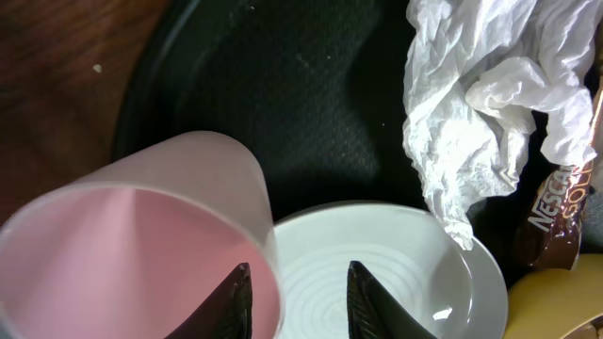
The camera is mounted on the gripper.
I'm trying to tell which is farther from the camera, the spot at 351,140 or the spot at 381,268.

The spot at 381,268

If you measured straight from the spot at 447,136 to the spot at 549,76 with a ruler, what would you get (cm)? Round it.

~4 cm

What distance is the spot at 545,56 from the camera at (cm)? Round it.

~12 cm

